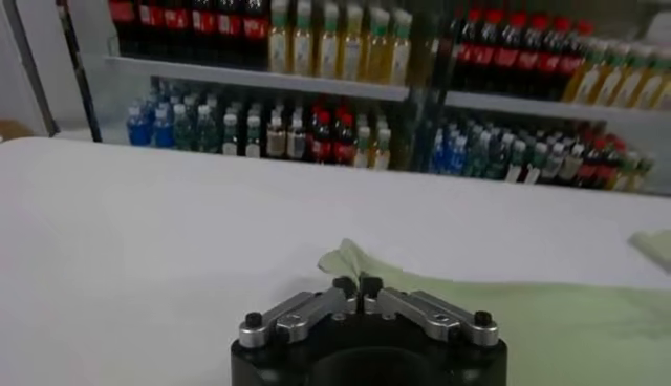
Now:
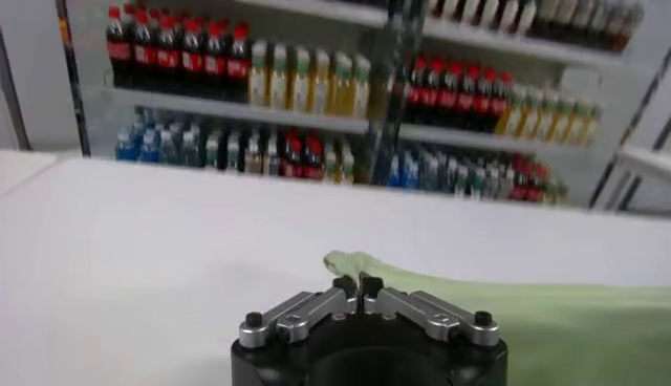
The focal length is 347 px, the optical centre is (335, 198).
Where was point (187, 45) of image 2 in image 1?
[196, 2]
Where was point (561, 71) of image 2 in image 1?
[650, 18]
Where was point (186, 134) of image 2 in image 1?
[201, 107]
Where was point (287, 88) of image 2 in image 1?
[313, 50]
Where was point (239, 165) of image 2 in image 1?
[261, 141]
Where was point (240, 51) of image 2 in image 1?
[258, 7]
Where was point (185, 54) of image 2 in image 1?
[194, 12]
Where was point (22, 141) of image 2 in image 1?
[47, 118]
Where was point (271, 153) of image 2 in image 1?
[295, 127]
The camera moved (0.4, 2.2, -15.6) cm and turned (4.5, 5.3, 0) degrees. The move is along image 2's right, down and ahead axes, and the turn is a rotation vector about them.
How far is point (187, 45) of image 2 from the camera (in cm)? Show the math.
In image 1: (196, 2)
Lens distortion: small
With the camera's turn undone = (196, 2) rotated by (-4.5, -5.3, 0) degrees = (164, 29)
Parallax in x = 164 − 187 = -23 px
Pixels from centre = 164 − 335 = -171 px
Depth = (focal length × move right − pixels from centre × move ahead) ÷ parallax = (347 × 0.4 − (-171) × (-15.6)) ÷ (-23) = (138.8 − 2667.6) ÷ (-23) = -2528.8 ÷ (-23) = 109.9 cm
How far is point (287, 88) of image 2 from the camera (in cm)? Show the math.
In image 1: (313, 50)
Lens distortion: small
With the camera's turn undone = (313, 50) rotated by (-4.5, -5.3, 0) degrees = (282, 80)
Parallax in y = 80 − 88 = -8 px, too small to triangulate
Depth by eye ≈ 121.5 cm
